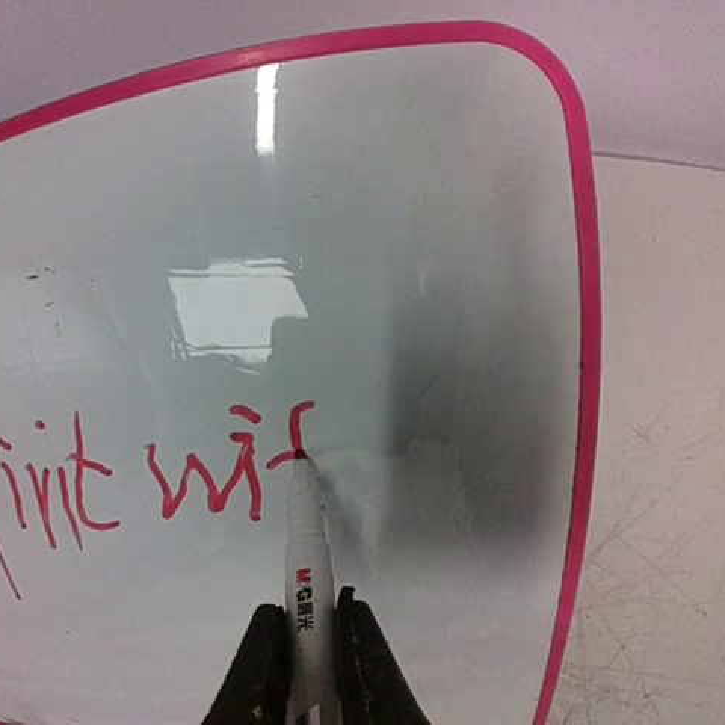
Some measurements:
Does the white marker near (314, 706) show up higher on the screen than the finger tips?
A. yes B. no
B
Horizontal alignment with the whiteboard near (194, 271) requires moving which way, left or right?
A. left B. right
A
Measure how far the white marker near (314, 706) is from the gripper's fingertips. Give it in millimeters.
33 millimetres
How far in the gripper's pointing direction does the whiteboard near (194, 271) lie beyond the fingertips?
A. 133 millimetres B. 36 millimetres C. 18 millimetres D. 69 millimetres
D
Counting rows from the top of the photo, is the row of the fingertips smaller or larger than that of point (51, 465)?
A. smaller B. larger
B
